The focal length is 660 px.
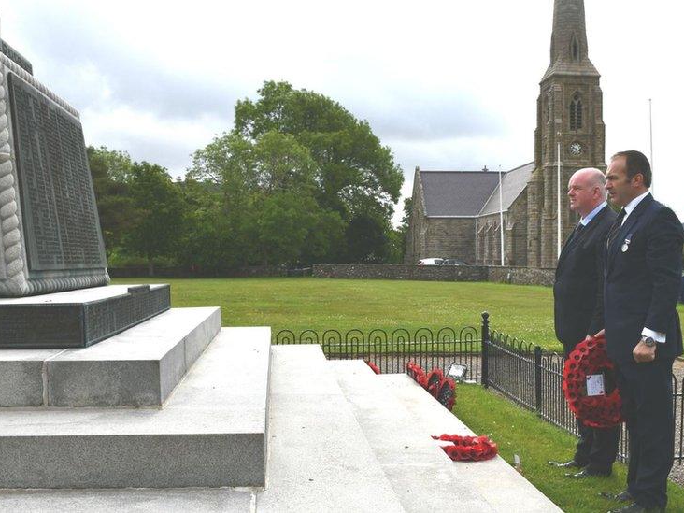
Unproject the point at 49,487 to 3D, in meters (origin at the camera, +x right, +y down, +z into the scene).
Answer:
(-1.69, 1.34, 3.74)

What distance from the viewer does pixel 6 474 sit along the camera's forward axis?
12.1 feet

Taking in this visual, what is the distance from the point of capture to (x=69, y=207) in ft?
23.0

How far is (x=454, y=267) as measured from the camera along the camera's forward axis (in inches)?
2012

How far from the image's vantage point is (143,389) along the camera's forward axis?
433 cm

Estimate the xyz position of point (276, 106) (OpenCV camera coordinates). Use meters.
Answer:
(-6.51, -14.84, 64.48)

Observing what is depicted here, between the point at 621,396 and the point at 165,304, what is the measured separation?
568 centimetres

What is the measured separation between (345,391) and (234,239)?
50.1 metres

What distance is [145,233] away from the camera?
2268 inches

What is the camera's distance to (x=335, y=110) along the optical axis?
65.0 metres

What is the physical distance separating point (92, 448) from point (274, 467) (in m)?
1.10

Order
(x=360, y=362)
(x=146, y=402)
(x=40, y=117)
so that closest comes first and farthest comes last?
(x=146, y=402)
(x=40, y=117)
(x=360, y=362)

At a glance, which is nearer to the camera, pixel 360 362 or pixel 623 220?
pixel 623 220

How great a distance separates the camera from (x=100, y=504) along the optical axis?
353 cm

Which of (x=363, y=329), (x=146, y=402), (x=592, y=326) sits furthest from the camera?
(x=363, y=329)

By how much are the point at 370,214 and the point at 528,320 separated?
4498 centimetres

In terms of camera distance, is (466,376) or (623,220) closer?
(623,220)

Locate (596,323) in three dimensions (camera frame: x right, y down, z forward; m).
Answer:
(1.99, 0.53, 5.22)

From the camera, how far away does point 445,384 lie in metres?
8.21

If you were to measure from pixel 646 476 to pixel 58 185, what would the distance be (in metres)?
5.90

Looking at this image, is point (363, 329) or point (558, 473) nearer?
point (558, 473)

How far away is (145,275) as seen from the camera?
60623 mm

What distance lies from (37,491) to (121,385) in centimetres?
83
